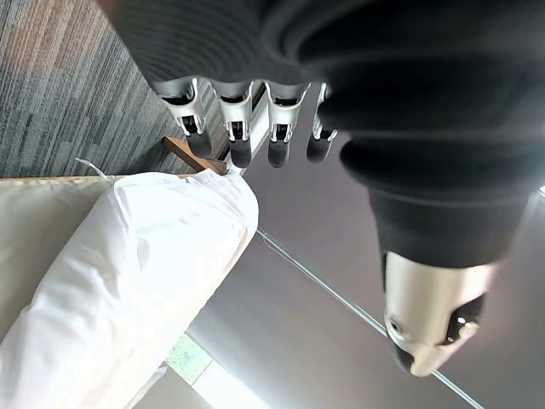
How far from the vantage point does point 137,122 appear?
2.910 feet

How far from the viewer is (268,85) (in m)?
0.124

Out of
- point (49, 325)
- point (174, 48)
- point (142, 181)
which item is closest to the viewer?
point (174, 48)

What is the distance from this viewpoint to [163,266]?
45.5 centimetres

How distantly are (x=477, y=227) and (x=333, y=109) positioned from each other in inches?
1.91

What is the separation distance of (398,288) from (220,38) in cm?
9.7

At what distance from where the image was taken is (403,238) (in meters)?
0.082

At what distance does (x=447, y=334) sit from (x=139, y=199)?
1.628 feet

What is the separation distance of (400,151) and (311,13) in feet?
0.119

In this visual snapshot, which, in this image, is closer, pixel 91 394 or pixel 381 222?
pixel 381 222

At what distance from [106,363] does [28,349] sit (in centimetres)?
9.8

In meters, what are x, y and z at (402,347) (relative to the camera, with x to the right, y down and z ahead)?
(0.053, 0.055, 0.115)

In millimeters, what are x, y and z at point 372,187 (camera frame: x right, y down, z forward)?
(27, -9, 77)

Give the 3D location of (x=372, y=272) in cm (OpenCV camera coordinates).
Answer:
(57.3, 31.5, 162.2)

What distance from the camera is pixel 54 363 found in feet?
0.936

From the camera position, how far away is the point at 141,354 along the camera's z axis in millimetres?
423

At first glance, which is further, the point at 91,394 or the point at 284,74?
the point at 91,394

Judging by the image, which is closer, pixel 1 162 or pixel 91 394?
pixel 91 394

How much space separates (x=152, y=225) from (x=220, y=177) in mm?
424

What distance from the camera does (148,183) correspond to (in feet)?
1.820

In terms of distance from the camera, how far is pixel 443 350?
0.106 m

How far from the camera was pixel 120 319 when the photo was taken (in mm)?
363

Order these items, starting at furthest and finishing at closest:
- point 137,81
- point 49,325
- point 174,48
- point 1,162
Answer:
point 137,81 → point 1,162 → point 49,325 → point 174,48
